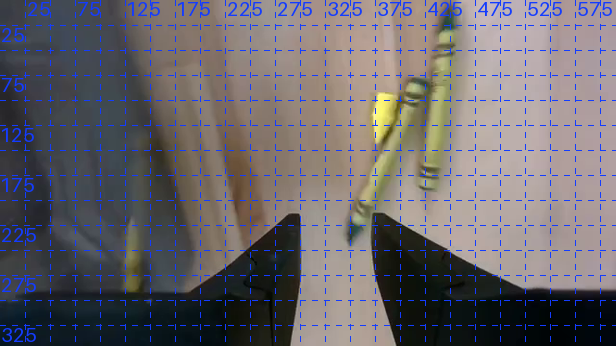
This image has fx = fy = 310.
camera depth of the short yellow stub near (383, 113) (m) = 0.15
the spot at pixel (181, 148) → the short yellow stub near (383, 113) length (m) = 0.10
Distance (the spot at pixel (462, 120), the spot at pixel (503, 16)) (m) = 0.05
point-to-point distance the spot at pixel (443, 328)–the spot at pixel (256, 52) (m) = 0.13
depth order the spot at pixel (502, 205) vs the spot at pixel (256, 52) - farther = spot at pixel (502, 205)
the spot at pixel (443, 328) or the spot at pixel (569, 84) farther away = spot at pixel (569, 84)
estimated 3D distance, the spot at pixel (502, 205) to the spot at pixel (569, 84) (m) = 0.07
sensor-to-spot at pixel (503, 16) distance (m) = 0.15
